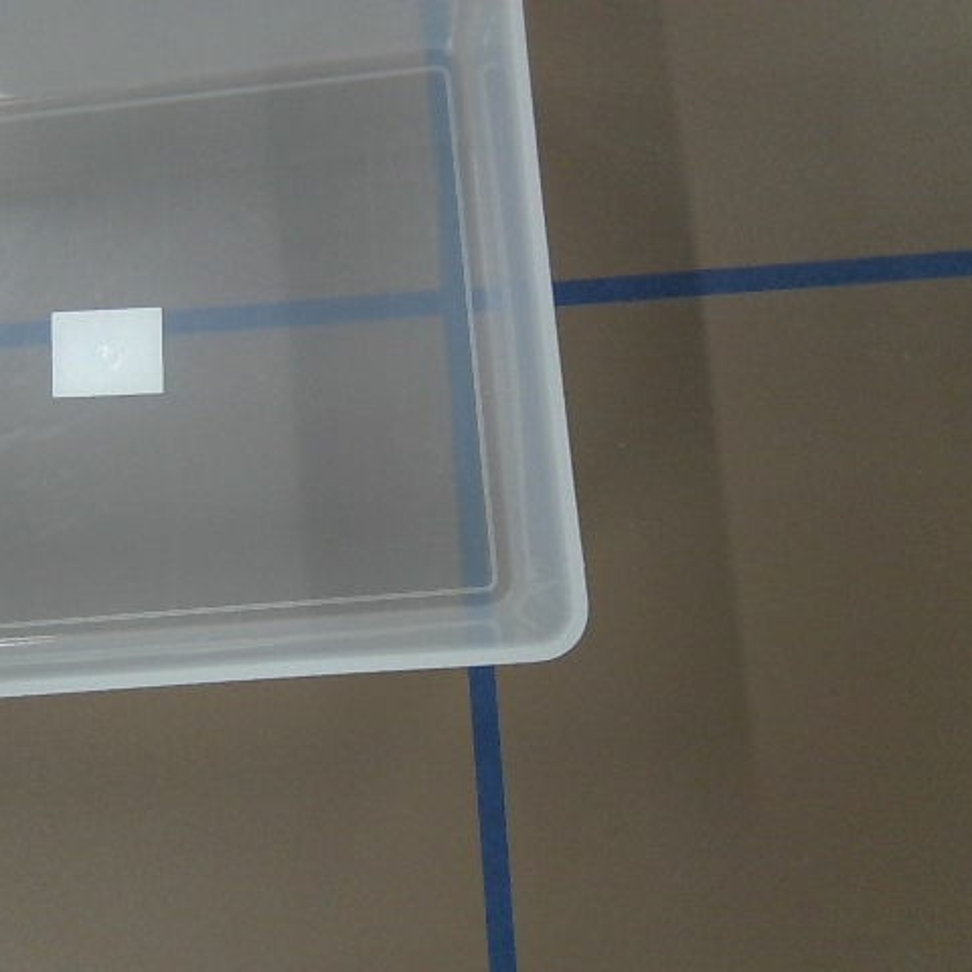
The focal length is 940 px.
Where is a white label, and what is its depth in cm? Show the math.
Pixel: (108, 353)
Opposite edges: (54, 355), (163, 351)
Apparent span = sqrt((163 - 54)**2 + (355 - 351)**2) = 109 px
Real span ~ 4.4 cm
Distance = focal length * real span / apparent span = 940 * 4.4 / 109 = 37.9 cm
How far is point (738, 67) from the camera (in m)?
0.365
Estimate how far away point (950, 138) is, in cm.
35.8
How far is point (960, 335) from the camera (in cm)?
35.3
